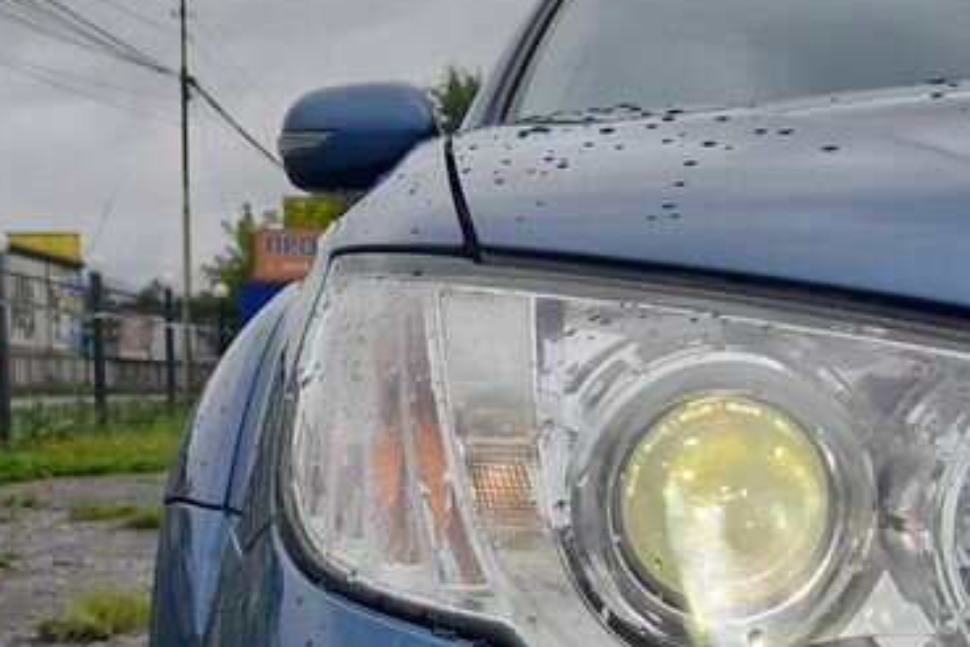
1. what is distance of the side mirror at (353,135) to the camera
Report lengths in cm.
Approximately 305.1 cm
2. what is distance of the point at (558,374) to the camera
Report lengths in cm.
Approximately 185.0 cm
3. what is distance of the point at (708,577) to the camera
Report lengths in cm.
Approximately 179.4 cm
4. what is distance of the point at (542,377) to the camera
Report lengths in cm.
Approximately 185.2 cm
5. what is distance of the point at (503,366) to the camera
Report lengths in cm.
Approximately 186.2 cm
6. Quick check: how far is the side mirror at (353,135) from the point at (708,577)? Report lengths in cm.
Approximately 142.5 cm
